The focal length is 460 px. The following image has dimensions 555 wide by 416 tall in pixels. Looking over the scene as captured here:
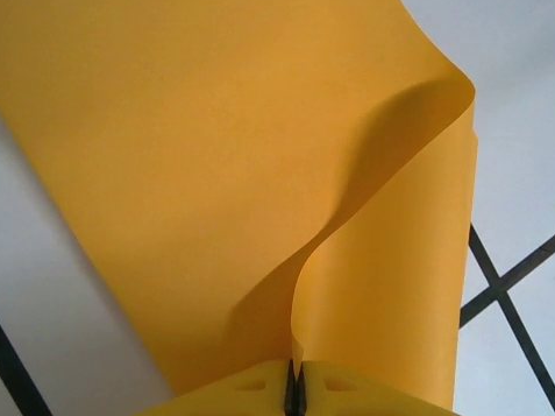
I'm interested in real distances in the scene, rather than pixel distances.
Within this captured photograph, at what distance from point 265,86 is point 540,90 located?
82 mm

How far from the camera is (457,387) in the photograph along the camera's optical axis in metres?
0.108

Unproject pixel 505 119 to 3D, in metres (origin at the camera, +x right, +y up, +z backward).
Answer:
(0.062, 0.024, -0.123)

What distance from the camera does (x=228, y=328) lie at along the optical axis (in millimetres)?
92

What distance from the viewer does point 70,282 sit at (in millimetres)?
86

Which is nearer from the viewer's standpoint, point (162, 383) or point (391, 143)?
point (162, 383)

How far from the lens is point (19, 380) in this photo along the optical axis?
0.267 ft

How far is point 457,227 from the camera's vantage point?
0.107 metres

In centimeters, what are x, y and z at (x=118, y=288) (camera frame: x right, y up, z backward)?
(-3.0, -1.5, -8.8)

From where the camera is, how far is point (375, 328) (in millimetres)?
99

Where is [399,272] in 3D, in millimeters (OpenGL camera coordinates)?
(27, -14, -101)

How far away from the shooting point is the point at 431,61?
4.62 inches

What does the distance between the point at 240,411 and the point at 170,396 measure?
0.024 m

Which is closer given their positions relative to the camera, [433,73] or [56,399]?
[56,399]

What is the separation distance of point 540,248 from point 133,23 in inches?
4.51

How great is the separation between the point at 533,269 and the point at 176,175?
0.311 ft

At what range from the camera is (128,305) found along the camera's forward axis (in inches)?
3.48

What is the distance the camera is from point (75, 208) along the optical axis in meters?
0.088

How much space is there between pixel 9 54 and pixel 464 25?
109 millimetres

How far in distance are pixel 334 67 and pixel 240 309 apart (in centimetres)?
6.0
